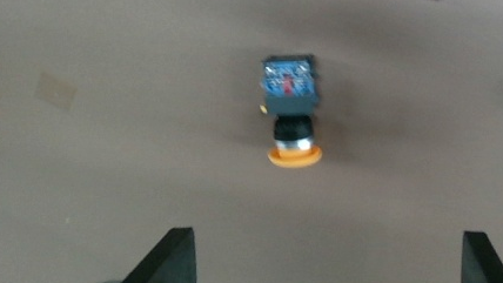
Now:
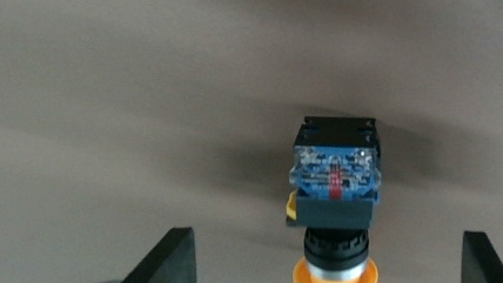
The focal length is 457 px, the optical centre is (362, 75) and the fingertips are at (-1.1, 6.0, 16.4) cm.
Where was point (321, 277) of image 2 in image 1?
[285, 149]
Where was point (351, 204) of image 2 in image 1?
[298, 99]
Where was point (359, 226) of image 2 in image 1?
[304, 112]
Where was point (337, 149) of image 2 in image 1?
[286, 63]
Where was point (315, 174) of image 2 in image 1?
[275, 81]
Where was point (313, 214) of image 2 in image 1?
[276, 106]
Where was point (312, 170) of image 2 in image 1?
[273, 79]
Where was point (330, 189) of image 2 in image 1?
[284, 90]
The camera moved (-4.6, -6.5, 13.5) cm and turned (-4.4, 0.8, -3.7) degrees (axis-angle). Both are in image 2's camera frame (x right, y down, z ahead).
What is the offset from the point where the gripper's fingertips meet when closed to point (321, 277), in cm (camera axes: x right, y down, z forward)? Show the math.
Same point in image 1: (285, 149)
Lens distortion: small
Without the rotation = (285, 149) rotated by (4.4, -0.8, 3.7) degrees = (276, 108)
Disparity in y = 108 - 277 = -169 px
Pixels from centre = 108 - 75 = 33 px
Depth = (focal length * move down - pixels from centre * move ahead) / disparity = (457 * (-6.5) - 33 * 13.5) / (-169) = (-2970.5 - 445.5) / (-169) = -3416 / (-169) = 20.2 cm
Right of the camera = (x - centre x) * depth / focal length = (321 - 362) * 20.2 / 457 = -1.8 cm
Down from the camera = (y - centre y) * depth / focal length = (277 - 75) * 20.2 / 457 = 8.9 cm
Offset = (right, down, depth) - fingertips = (-1.8, 8.9, 20.2) - (-1.1, 6.0, 16.4) = (-0.7, 2.9, 3.8) cm
Would the fingertips close on that exact spot? no
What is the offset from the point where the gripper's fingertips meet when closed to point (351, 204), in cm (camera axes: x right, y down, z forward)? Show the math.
Same point in image 1: (298, 99)
Lens distortion: small
Without the rotation = (298, 99) rotated by (4.4, -0.8, 3.7) degrees = (291, 60)
Disparity in y = 60 - 204 = -144 px
Pixels from centre = 60 - 75 = -15 px
Depth = (focal length * move down - pixels from centre * move ahead) / disparity = (457 * (-6.5) - (-15) * 13.5) / (-144) = (-2970.5 - (-202.5)) / (-144) = -2768 / (-144) = 19.2 cm
Right of the camera = (x - centre x) * depth / focal length = (351 - 362) * 19.2 / 457 = -0.5 cm
Down from the camera = (y - centre y) * depth / focal length = (204 - 75) * 19.2 / 457 = 5.4 cm
Offset = (right, down, depth) - fingertips = (-0.5, 5.4, 19.2) - (-1.1, 6.0, 16.4) = (0.6, -0.6, 2.8) cm
Would the fingertips close on that exact spot? no
